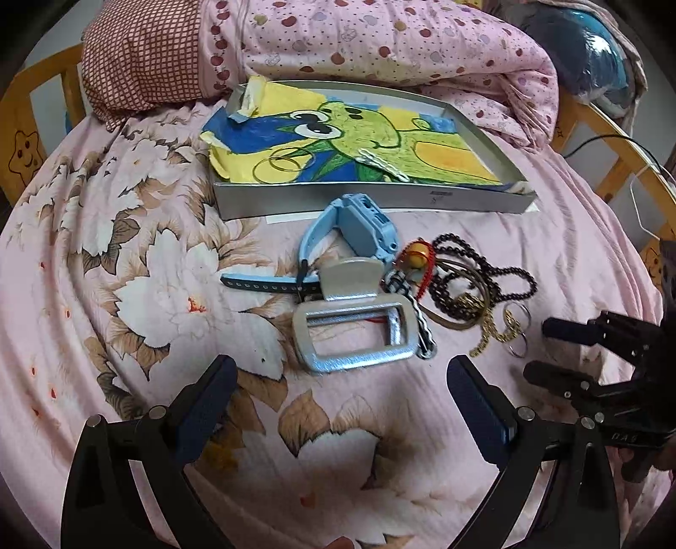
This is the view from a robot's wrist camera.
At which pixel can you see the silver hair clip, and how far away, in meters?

(x=353, y=334), 0.148 m

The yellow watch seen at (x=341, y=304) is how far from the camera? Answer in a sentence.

I can't spot any yellow watch.

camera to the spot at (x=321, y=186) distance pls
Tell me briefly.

Estimated at 0.172 m.

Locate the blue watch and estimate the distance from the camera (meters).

(x=359, y=230), 0.161 m

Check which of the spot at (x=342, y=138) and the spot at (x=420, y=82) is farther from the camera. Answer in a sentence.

My answer is the spot at (x=420, y=82).

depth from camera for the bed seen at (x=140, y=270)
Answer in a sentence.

The bed seen at (x=140, y=270) sits about 0.141 m away.

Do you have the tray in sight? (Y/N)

Y

